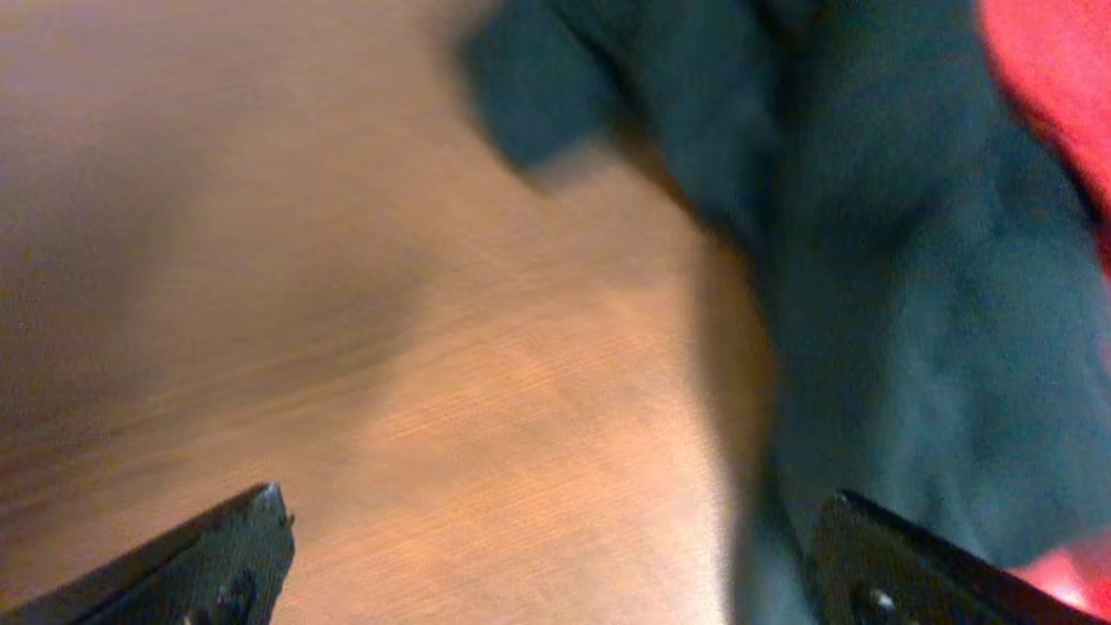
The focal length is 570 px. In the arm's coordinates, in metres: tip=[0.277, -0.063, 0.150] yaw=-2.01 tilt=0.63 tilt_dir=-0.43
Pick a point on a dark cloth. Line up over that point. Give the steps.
Dark cloth: at (823, 111)
Going straight down, the gripper lands at: (553, 461)
Gap right in the picture: about 0.119 m
Gap up in the picture: about 0.154 m
Picture right, in the arm's axes = (cos(yaw), sin(yaw)) = (cos(-2.01), sin(-2.01)) = (-0.425, -0.905)
Picture up, in the arm's axes = (-sin(yaw), cos(yaw)) = (0.905, -0.425)
Move = gap right * picture right + gap up * picture up = 0.119 * (-0.425, -0.905) + 0.154 * (0.905, -0.425) = (0.089, -0.173) m
New position = tip + move = (0.277, -0.063) + (0.089, -0.173) = (0.366, -0.236) m
Distance to move = sqrt(0.089^2 + (-0.173)^2) = 0.195 m
Lined up to begin with (within 0.02 m)? 0.195 >= 0.02, so no
